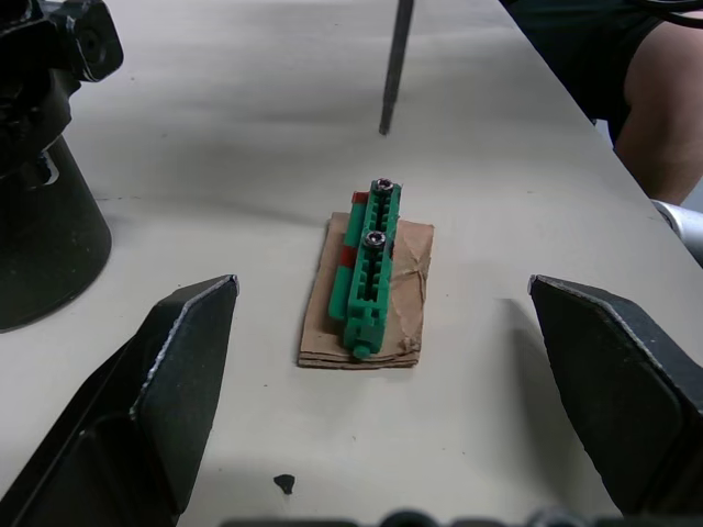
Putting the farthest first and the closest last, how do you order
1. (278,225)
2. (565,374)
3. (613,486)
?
1. (278,225)
2. (565,374)
3. (613,486)

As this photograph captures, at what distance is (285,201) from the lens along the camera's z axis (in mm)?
138

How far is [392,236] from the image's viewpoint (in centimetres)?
10.8

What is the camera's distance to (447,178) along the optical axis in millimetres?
147

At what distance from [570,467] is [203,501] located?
0.069m

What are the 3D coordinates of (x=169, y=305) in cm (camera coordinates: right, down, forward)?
(-3.3, 0.8, 7.8)

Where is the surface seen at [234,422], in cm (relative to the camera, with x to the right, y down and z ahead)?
(-2.4, 3.3, 8.9)

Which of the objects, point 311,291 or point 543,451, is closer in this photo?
point 543,451

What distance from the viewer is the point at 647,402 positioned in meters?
0.062

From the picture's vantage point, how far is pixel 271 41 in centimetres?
23.8

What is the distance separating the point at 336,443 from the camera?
0.283ft

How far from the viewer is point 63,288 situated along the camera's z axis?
0.349ft

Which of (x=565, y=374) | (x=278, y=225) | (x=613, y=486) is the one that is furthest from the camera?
(x=278, y=225)

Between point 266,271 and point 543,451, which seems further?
point 266,271

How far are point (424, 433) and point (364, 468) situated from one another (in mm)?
14

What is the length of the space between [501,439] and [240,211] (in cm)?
9.6

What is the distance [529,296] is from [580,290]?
0.096ft

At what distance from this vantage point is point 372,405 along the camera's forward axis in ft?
0.302

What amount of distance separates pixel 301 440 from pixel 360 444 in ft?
0.039

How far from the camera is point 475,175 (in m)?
0.148

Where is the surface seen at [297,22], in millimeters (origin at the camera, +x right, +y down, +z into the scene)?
(-33, -146, 260)

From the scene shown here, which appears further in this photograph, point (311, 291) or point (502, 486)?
point (311, 291)

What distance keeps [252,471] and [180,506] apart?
0.047ft
